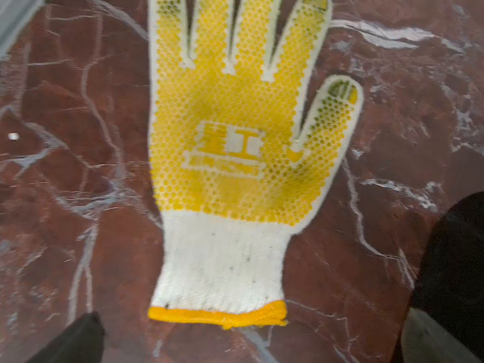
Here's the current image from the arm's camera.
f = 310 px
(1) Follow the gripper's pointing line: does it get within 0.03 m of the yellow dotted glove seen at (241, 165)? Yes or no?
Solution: yes
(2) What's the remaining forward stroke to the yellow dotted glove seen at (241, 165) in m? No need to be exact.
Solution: Estimated 0.11 m.
